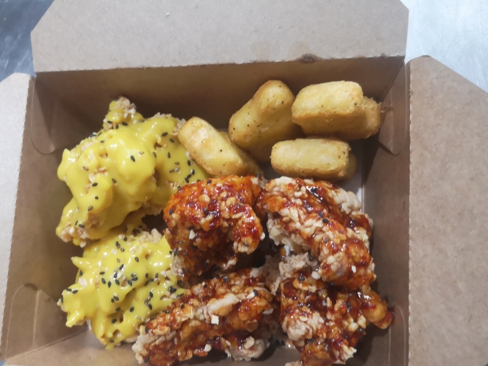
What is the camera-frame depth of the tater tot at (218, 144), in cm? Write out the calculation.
Edges: (191, 117), (249, 175)
True span across the line of sight ~ 4.3 cm
Span in the image = sqrt((249 - 191)**2 + (175 - 117)**2) = 82 px
Focal length ~ 450 px
Distance from the camera = focal length * true span / span in the image = 450 * 4.3 / 82 = 23.6 cm
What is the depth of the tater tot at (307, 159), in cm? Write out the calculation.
Edges: (270, 155), (354, 161)
True span across the line of sight ~ 4.3 cm
Span in the image = sqrt((354 - 270)**2 + (161 - 155)**2) = 84 px
Distance from the camera = focal length * true span / span in the image = 450 * 4.3 / 84 = 23.0 cm
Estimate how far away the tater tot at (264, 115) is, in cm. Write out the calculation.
Edges: (292, 92), (238, 146)
True span across the line of sight ~ 3.8 cm
Span in the image = sqrt((292 - 238)**2 + (146 - 92)**2) = 76 px
Distance from the camera = focal length * true span / span in the image = 450 * 3.8 / 76 = 22.5 cm
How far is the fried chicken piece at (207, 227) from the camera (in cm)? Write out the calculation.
Edges: (200, 180), (200, 276)
True span across the line of sight ~ 4.8 cm
Span in the image = 276 - 180 = 96 px
Distance from the camera = focal length * true span / span in the image = 450 * 4.8 / 96 = 22.5 cm
